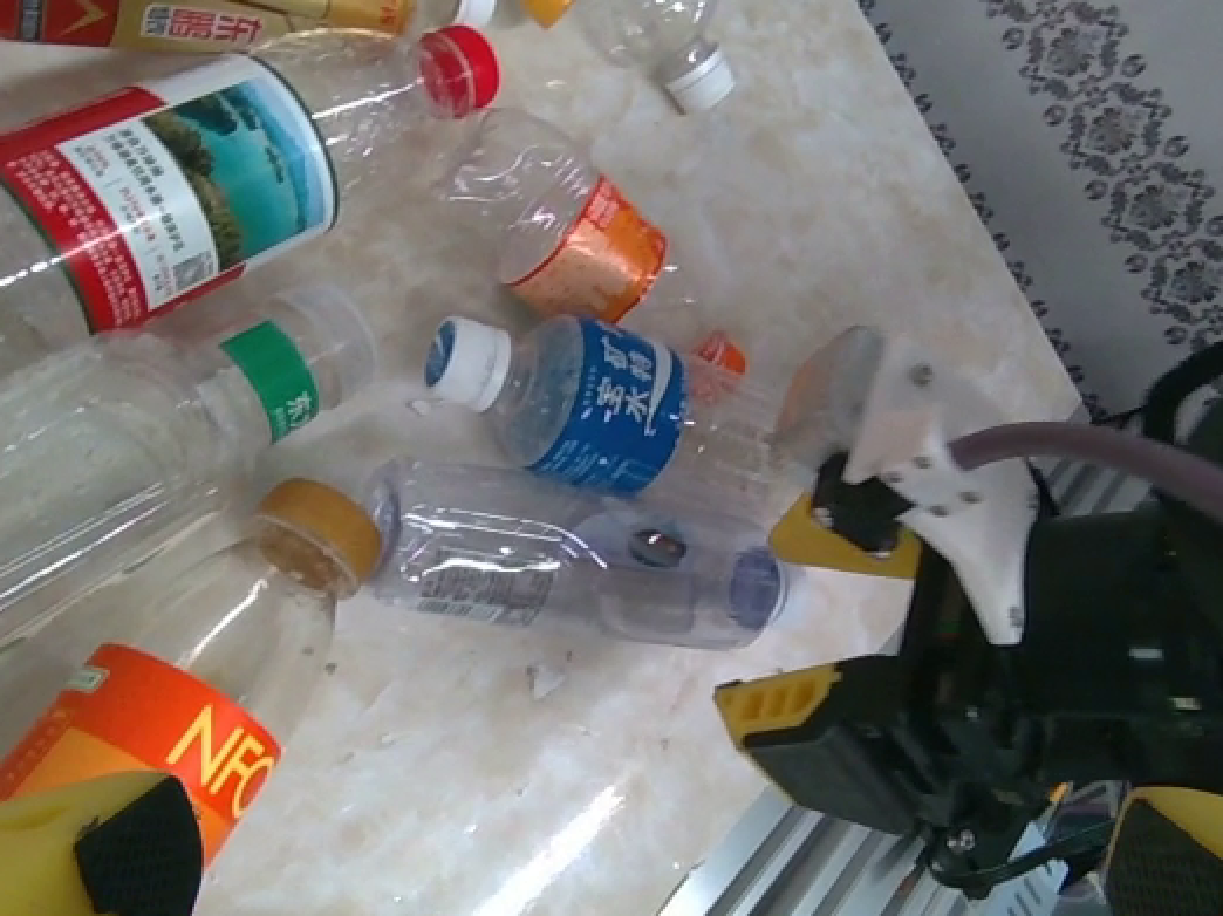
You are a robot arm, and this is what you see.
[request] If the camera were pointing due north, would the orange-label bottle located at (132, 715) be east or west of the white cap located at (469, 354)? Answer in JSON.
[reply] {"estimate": "west"}
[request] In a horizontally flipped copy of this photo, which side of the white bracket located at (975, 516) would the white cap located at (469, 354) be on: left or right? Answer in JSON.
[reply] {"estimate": "right"}
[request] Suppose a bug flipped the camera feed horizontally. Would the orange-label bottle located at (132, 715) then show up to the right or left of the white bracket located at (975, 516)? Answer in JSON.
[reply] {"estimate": "right"}
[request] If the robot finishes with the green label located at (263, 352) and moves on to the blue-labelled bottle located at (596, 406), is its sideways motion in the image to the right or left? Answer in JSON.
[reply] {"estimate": "right"}
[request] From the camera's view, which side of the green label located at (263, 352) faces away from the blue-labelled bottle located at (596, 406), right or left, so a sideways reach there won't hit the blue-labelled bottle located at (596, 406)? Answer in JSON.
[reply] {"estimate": "left"}
